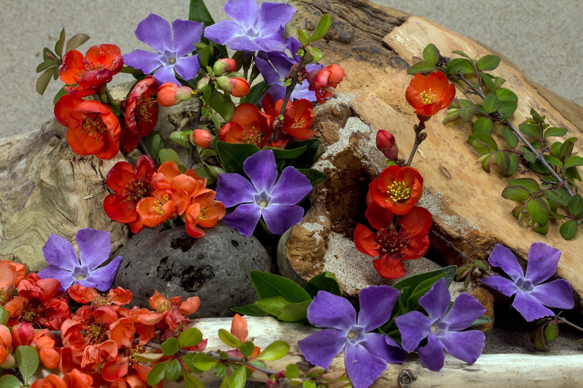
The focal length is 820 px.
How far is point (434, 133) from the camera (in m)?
0.43
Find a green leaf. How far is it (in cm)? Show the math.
Position in the image: (277, 287)
Edges: (251, 278), (311, 298)
Size in the image = sqrt((311 - 251)^2 + (298 - 278)^2) = 63 px
True size ≈ 2.8 cm
Depth = focal length * true size / size in the image = 820 * 2.8 / 63 = 36.4 cm
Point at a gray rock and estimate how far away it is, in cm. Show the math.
Position in the image: (192, 268)
Edges: (120, 265), (269, 270)
Size in the image = sqrt((269 - 120)^2 + (270 - 265)^2) = 149 px
True size ≈ 7.0 cm
Depth = focal length * true size / size in the image = 820 * 7.0 / 149 = 38.5 cm
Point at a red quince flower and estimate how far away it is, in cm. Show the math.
Position in the image: (393, 238)
Edges: (359, 251), (431, 222)
Size in the image = sqrt((431 - 359)^2 + (251 - 222)^2) = 78 px
True size ≈ 3.7 cm
Depth = focal length * true size / size in the image = 820 * 3.7 / 78 = 38.9 cm
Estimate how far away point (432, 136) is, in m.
0.43
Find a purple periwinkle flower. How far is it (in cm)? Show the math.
Position in the image: (262, 195)
Edges: (216, 197), (311, 189)
Size in the image = sqrt((311 - 216)^2 + (197 - 189)^2) = 95 px
True size ≈ 4.6 cm
Depth = focal length * true size / size in the image = 820 * 4.6 / 95 = 39.7 cm
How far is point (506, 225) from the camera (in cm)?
40.6
